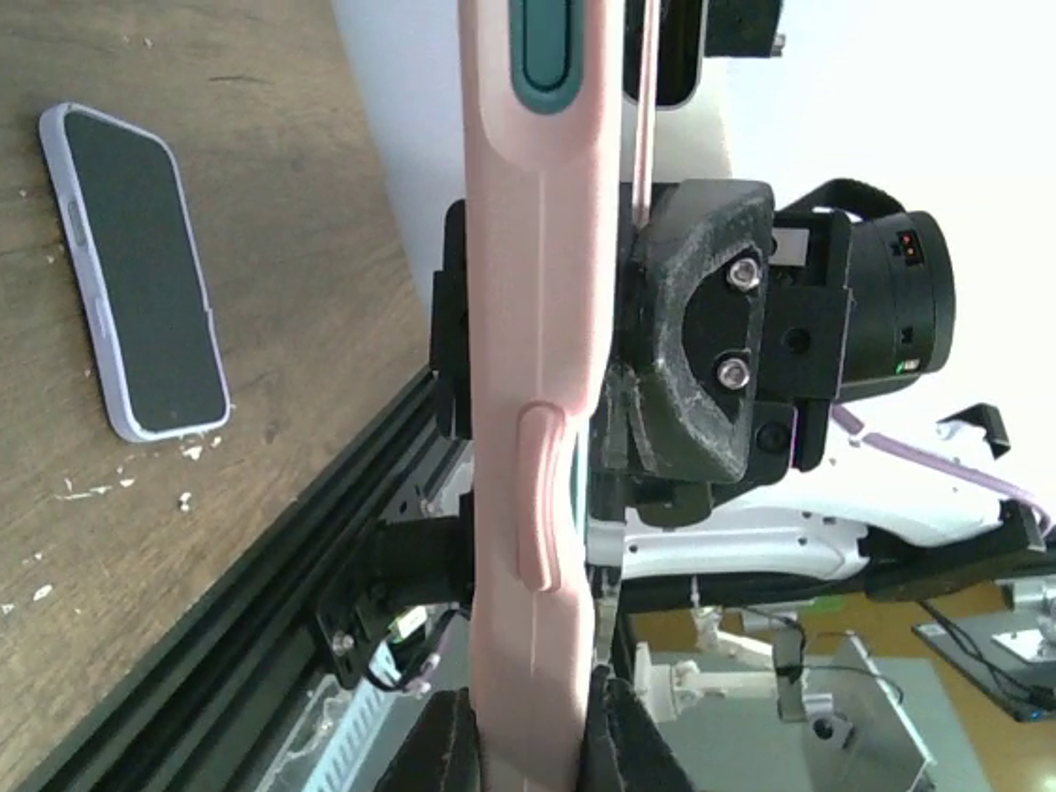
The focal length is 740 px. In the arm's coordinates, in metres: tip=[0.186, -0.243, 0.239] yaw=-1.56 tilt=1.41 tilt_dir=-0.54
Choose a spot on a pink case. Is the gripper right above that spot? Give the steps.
Pink case: at (543, 174)
Where the gripper would land: left of the image
Gap right in the image: about -0.054 m (measured in the arm's xy plane; from this camera angle, the point appears right of the landing spot)
Gap up in the image: about 0.034 m
Image right, in the arm's axes = (cos(yaw), sin(yaw)) = (cos(-1.56), sin(-1.56)) = (0.011, -1.000)
Image up, in the arm's axes = (-sin(yaw), cos(yaw)) = (1.000, 0.011)
Move = gap right * image right + gap up * image up = -0.054 * (0.011, -1.000) + 0.034 * (1.000, 0.011) = (0.033, 0.054) m
Goal = tip + move = (0.186, -0.243) + (0.033, 0.054) = (0.219, -0.189) m
Length of the move = sqrt(0.033^2 + 0.054^2) = 0.063 m
Lined up (within 0.02 m)? 0.063 >= 0.02, so no
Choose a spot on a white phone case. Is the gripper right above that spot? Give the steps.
White phone case: at (61, 170)
Where the gripper would land: left of the image
Gap right in the image: about 0.036 m
Gap up in the image: about 0.254 m
Image right, in the arm's axes = (cos(yaw), sin(yaw)) = (cos(-1.56), sin(-1.56)) = (0.011, -1.000)
Image up, in the arm's axes = (-sin(yaw), cos(yaw)) = (1.000, 0.011)
Move = gap right * image right + gap up * image up = 0.036 * (0.011, -1.000) + 0.254 * (1.000, 0.011) = (0.254, -0.033) m
Goal = tip + move = (0.186, -0.243) + (0.254, -0.033) = (0.440, -0.276) m
Length of the move = sqrt(0.254^2 + (-0.033)^2) = 0.256 m
Lined up (within 0.02 m)? 0.256 >= 0.02, so no
